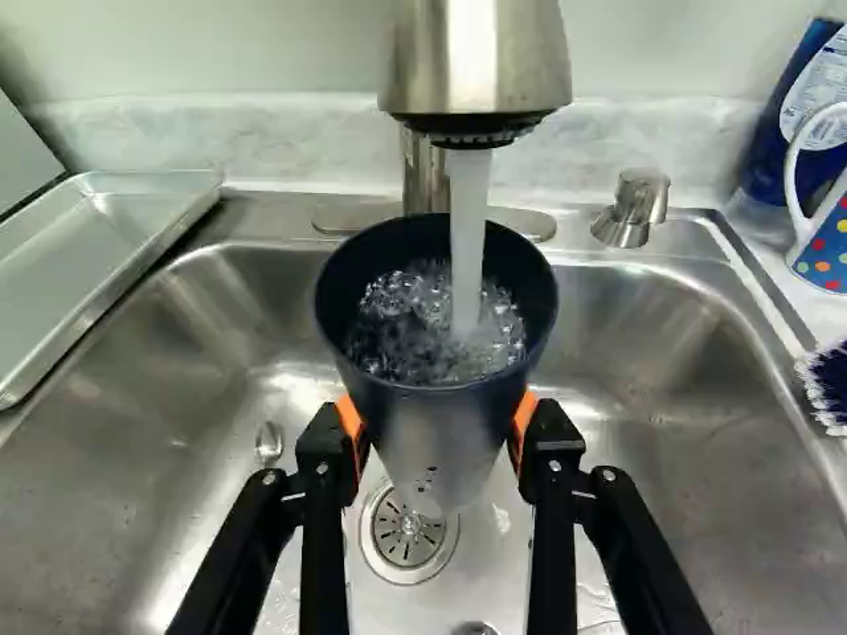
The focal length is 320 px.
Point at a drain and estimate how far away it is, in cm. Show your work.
Position in the image: (406, 545)
Edges: (361, 519), (448, 560)
Apparent span = √((448 − 361)² + (560 − 519)²) = 96 px
Physical span ≈ 10.4 cm
Depth = focal length × physical span ÷ apparent span = 320 × 10.4 ÷ 96 = 34.7 cm
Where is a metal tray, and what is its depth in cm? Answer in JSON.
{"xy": [86, 238], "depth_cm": 36.0}
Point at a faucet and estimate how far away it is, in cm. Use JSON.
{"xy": [622, 225], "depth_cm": 30.5}
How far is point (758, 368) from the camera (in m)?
0.231
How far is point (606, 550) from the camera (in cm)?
11.1
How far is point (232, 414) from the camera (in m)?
0.408
